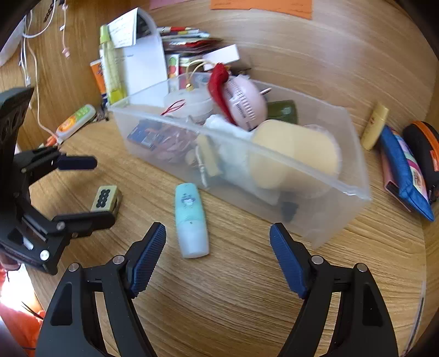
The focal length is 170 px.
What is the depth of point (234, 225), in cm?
14.6
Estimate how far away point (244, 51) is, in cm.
27.1
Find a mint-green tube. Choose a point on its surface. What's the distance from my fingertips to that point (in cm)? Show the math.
Where the fingertips would meet: pixel (218, 229), depth ≈ 12.9 cm
Mint-green tube: pixel (190, 220), depth ≈ 13.2 cm
Forward = object depth − fingertip depth = 13.2 − 12.9 = 0.3 cm
Right of the fingertips ≈ -2.2 cm
Down from the fingertips ≈ -0.6 cm
Straight-line distance = √(forward² + right² + down²) = √(0.3² + (-2.2)² + (-0.6)²) = 2.3 cm
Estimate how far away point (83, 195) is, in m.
0.162
